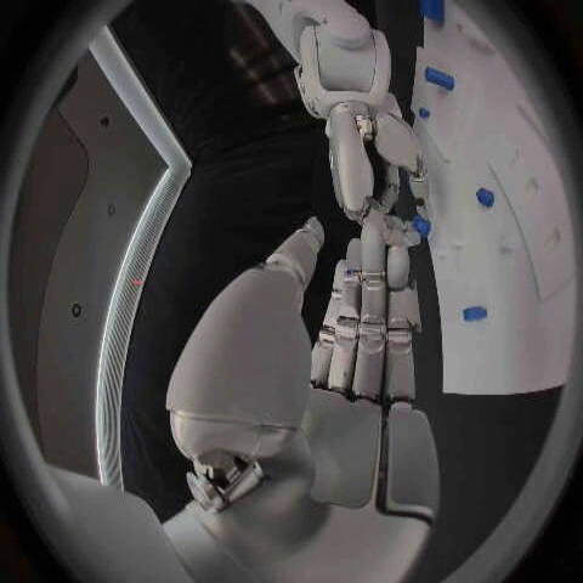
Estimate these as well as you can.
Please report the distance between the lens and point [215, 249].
Somewhere near 92.6 cm.
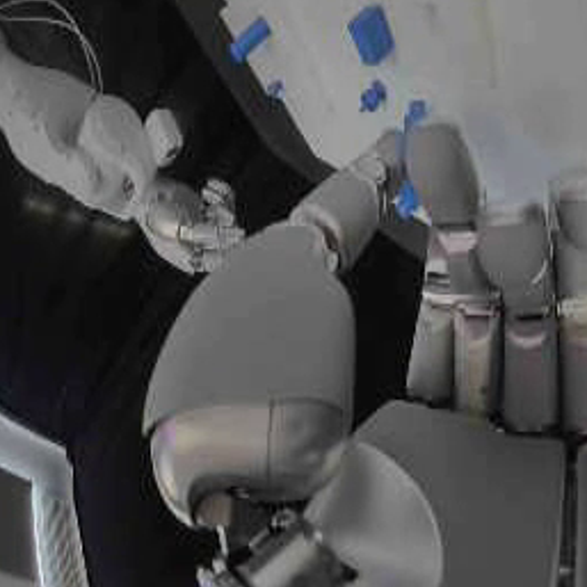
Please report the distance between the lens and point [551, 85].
Somewhere near 8.4 cm.
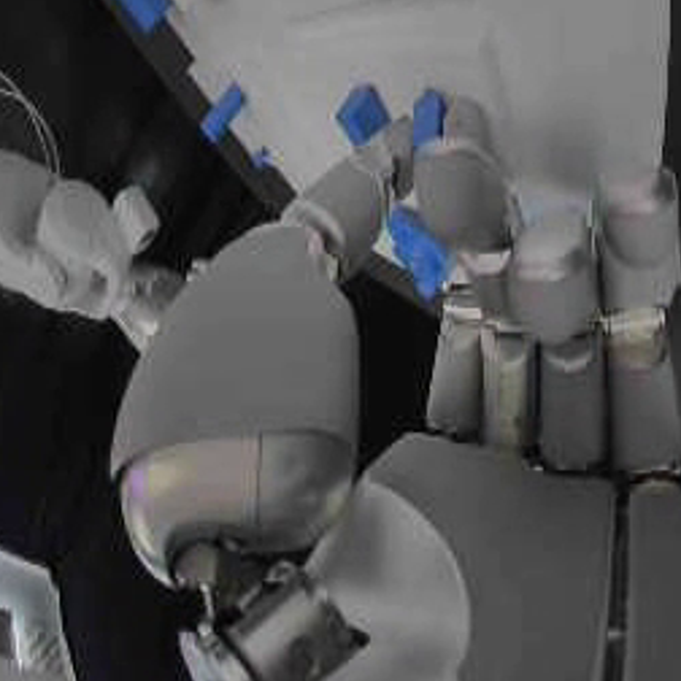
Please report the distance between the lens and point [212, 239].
Somewhere near 137.9 cm.
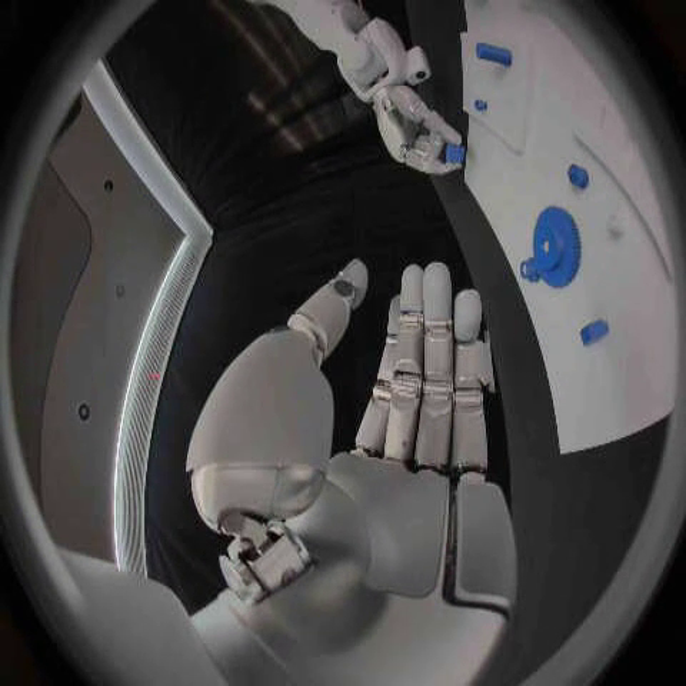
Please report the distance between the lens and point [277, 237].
Somewhere near 109.8 cm.
